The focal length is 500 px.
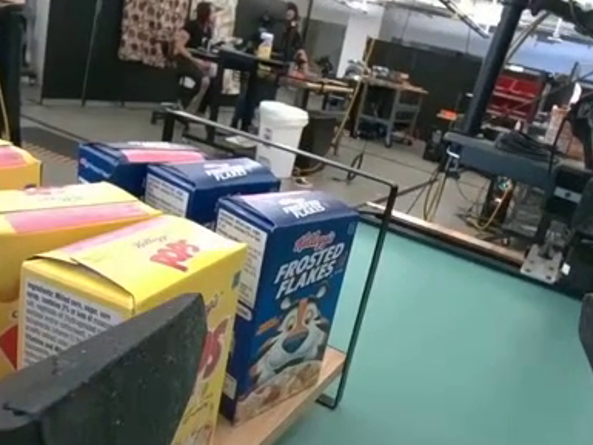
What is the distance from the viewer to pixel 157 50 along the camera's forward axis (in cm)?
594.2

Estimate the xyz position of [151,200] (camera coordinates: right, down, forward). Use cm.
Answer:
(-8.2, -1.2, 29.8)

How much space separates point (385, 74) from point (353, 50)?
0.439m

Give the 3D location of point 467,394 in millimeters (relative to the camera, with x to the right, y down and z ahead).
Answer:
(149, 150, 418)

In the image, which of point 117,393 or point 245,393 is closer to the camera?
point 117,393

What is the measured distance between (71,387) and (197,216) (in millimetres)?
217

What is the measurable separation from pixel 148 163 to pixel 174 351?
0.737 feet

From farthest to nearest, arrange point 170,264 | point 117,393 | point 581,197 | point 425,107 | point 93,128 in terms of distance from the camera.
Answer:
point 425,107
point 93,128
point 581,197
point 170,264
point 117,393

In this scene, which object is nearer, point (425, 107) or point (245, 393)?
point (245, 393)

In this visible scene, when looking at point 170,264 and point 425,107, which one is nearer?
point 170,264

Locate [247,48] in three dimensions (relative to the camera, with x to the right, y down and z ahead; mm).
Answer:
(-451, -1637, 4781)

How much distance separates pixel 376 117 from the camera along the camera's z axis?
17.301 feet

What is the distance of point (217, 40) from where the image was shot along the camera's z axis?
5027 millimetres

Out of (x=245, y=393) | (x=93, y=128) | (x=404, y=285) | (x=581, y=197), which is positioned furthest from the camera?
(x=93, y=128)

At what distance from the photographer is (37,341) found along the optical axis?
0.169m

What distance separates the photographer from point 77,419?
0.225 ft

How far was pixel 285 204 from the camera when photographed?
0.877 feet

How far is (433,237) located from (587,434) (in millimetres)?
437

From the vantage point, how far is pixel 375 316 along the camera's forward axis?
1.732 feet

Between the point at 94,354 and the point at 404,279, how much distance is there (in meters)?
0.586

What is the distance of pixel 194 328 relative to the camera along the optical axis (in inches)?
4.07

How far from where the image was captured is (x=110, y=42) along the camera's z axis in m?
5.749

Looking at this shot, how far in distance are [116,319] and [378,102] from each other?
5397mm
